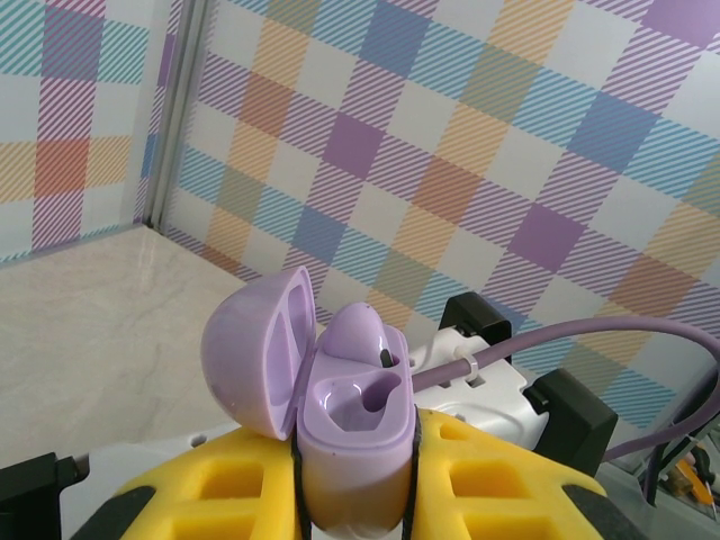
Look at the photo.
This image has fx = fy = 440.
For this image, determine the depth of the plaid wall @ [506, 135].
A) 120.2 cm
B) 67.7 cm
B)
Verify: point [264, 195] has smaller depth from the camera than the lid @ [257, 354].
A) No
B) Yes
A)
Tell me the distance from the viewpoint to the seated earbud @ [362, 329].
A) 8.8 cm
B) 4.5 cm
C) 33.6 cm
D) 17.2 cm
A)
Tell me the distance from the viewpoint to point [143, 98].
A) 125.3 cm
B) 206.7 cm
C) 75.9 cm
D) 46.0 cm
C)
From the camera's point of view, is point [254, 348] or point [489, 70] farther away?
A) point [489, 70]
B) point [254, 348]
A)
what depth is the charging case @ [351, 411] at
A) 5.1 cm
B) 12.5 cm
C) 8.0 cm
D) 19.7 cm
C)
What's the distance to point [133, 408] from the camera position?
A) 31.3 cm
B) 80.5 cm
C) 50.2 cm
C)
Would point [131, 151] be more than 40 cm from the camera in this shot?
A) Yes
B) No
A)
